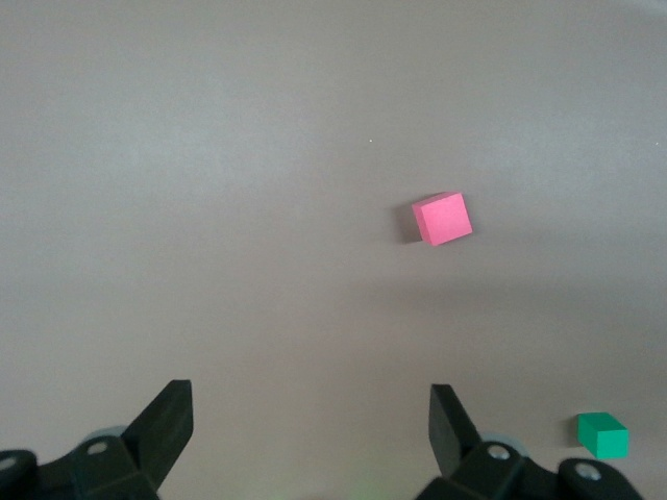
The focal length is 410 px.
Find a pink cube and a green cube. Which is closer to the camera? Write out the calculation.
Pink cube: at (443, 221), depth ≈ 56.1 cm
Green cube: at (602, 434), depth ≈ 63.0 cm
Comparison: 56.1 < 63.0
Answer: pink cube
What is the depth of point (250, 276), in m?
0.63
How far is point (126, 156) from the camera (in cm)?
59.6
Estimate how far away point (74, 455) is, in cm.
10.8
